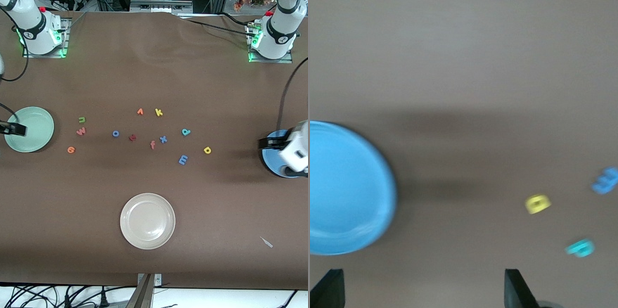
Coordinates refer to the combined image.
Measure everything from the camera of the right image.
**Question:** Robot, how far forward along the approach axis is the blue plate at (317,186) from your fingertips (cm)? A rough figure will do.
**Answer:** 22 centimetres forward.

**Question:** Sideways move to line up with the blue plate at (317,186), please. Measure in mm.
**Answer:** It's 166 millimetres to the left.

